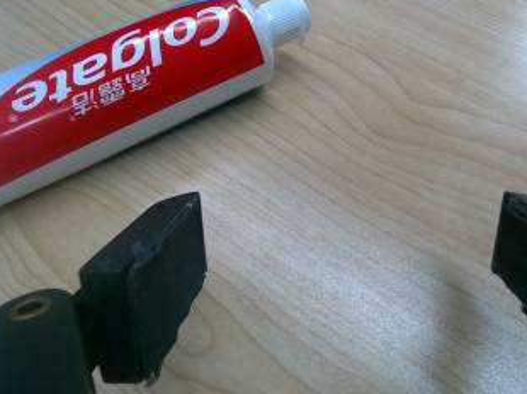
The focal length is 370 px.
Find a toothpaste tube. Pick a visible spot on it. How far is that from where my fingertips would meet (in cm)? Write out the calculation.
Where the fingertips would meet: pixel (346, 211), depth ≈ 11.2 cm
Toothpaste tube: pixel (73, 106), depth ≈ 11.4 cm
Ahead = object depth − fingertip depth = 11.4 − 11.2 = 0.2 cm
Right of the fingertips ≈ -8.4 cm
Down from the fingertips ≈ -3.3 cm
Distance = √(ahead² + right² + down²) = √(0.2² + (-8.4)² + (-3.3)²) = 9.0 cm
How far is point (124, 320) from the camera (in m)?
0.060
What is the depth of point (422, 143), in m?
0.144
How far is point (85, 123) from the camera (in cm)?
11.6
